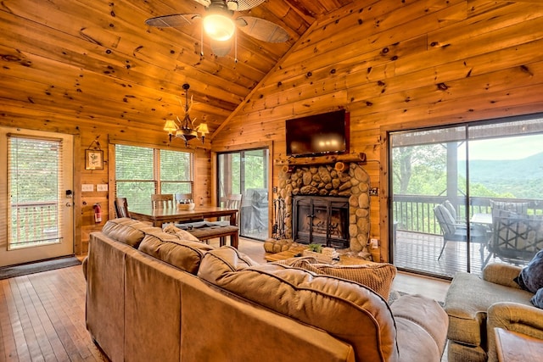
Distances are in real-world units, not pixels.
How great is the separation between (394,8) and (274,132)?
2.67 meters

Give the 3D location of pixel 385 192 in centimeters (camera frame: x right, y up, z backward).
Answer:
(165, -16, -377)

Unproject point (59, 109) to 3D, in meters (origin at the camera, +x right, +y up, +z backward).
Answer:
(-3.42, 1.15, -4.22)

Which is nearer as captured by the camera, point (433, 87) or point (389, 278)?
point (389, 278)

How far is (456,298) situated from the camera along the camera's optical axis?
1.79m

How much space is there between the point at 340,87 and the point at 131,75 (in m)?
3.34

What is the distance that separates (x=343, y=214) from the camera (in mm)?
4164

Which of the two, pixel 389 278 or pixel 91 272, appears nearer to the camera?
pixel 389 278

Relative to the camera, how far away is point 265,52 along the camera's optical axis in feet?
15.4

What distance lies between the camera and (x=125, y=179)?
5.13m

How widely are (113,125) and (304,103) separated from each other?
3579 millimetres

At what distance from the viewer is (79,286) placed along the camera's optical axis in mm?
3199

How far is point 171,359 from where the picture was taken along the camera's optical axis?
1.15 metres

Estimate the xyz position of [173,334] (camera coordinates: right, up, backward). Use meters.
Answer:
(-0.43, -0.67, -1.15)

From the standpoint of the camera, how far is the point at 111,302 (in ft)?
5.43

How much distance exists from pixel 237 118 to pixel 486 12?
4.34 metres

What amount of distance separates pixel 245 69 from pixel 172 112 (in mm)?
1699

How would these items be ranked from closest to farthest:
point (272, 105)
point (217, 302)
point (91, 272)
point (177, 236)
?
1. point (217, 302)
2. point (177, 236)
3. point (91, 272)
4. point (272, 105)

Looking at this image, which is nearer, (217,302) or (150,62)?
(217,302)

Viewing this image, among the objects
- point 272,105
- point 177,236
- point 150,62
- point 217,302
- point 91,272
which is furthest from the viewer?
point 272,105

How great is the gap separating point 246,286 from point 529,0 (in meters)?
2.22

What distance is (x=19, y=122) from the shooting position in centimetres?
395

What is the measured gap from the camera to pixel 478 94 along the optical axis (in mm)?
3105
